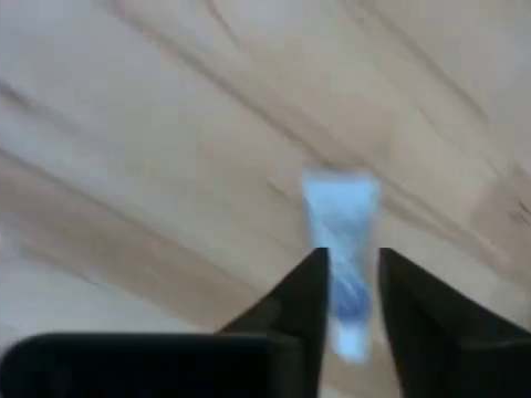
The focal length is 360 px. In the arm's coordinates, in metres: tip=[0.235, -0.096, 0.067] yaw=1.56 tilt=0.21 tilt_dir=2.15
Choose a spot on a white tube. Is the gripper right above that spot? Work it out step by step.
White tube: pixel (342, 237)
Going straight down, the gripper lands at: (314, 199)
Gap right in the picture: about 0.015 m
Gap up in the picture: about -0.022 m
Picture right, in the arm's axes = (cos(yaw), sin(yaw)) = (cos(1.56), sin(1.56)) = (0.011, 1.000)
Picture up, in the arm's axes = (-sin(yaw), cos(yaw)) = (-1.000, 0.011)
Move = gap right * picture right + gap up * picture up = 0.015 * (0.011, 1.000) + (-0.022) * (-1.000, 0.011) = (0.022, 0.015) m
New position = tip + move = (0.235, -0.096) + (0.022, 0.015) = (0.257, -0.081) m
Length of the move = sqrt(0.022^2 + 0.015^2) = 0.027 m
Lined up (within 0.02 m)? 0.027 >= 0.02, so no
